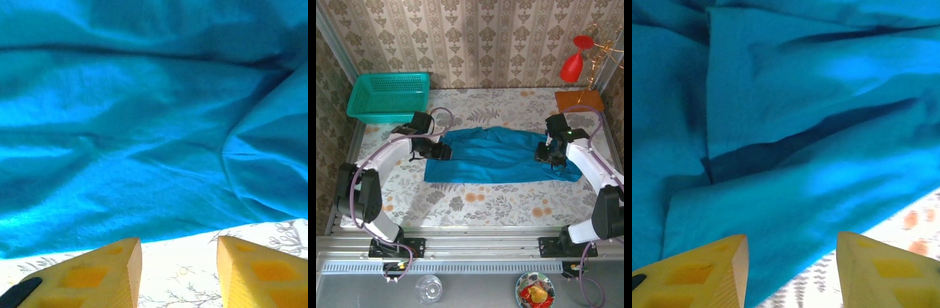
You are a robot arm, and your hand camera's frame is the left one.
On which side, left or right, of the fingers is the shirt at column 130, row 141? Format: JSON
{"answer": "left"}
how far in front of the tool tip is the shirt at column 130, row 141, along the approach
I need it in inches. Format: JSON
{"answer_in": 3.8}
